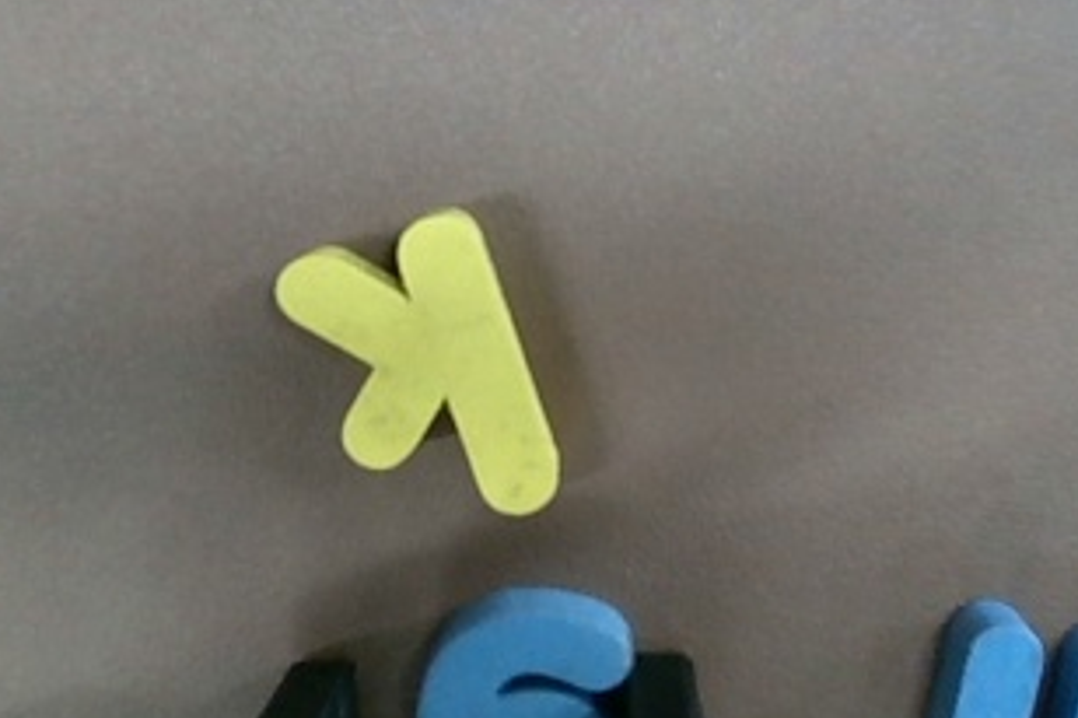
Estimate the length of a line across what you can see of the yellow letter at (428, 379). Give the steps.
Real span ≈ 2.0 cm
Opposite edges: (346, 409), (521, 347)
Apparent span = sqrt((521 - 346)^2 + (409 - 347)^2) = 186 px
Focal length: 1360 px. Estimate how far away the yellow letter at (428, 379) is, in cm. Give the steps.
Depth = focal length * real span / apparent span = 1360 * 2.0 / 186 = 14.6 cm
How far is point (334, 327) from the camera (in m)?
0.143
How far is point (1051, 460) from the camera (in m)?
0.152
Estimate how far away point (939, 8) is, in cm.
14.5
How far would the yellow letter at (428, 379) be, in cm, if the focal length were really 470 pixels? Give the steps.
Depth = focal length * real span / apparent span = 470 * 2.0 / 186 = 5.1 cm
